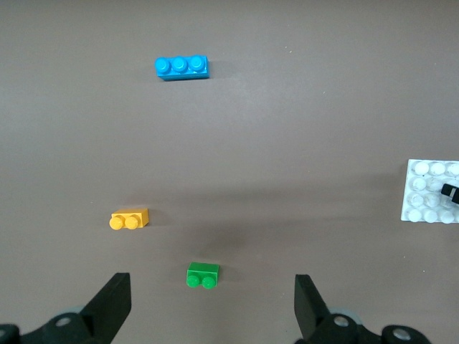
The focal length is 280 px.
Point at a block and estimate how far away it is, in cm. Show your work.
Pixel: (179, 67)
Edges: (156, 69), (208, 66)
Size in pixels = sqrt((208 - 156)**2 + (69 - 66)**2) = 52 px
Physical size ~ 9.4 cm
Distance from the camera = focal length * physical size / size in pixels = 280 * 9.4 / 52 = 50.6 cm
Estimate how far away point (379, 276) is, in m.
0.594
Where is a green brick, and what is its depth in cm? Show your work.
Pixel: (203, 274)
Edges: (187, 274), (217, 276)
Size in pixels = sqrt((217 - 187)**2 + (276 - 274)**2) = 30 px
Physical size ~ 6.3 cm
Distance from the camera = focal length * physical size / size in pixels = 280 * 6.3 / 30 = 58.8 cm
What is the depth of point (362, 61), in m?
0.531
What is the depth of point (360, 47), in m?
0.527
